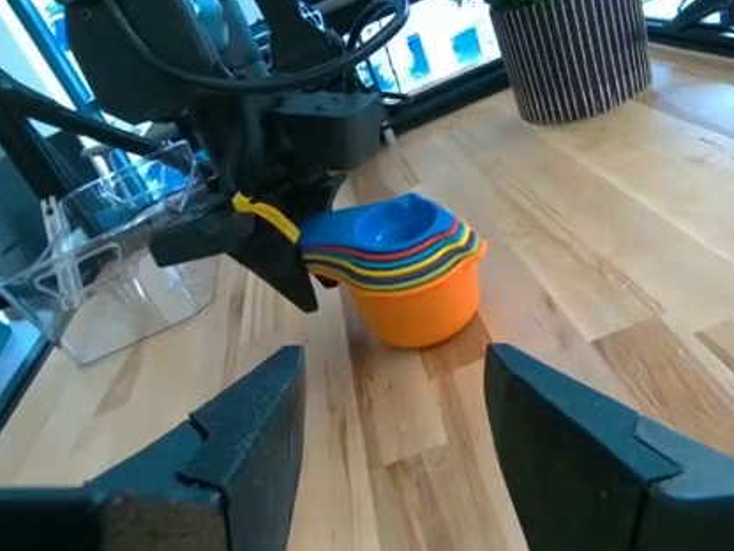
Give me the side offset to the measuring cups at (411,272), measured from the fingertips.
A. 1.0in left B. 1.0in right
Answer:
B.
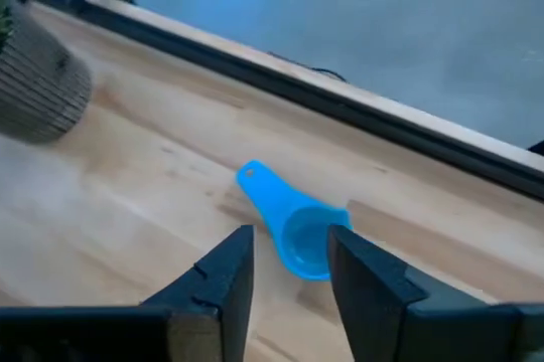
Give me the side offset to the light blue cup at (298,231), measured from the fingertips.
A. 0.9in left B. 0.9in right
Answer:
B.
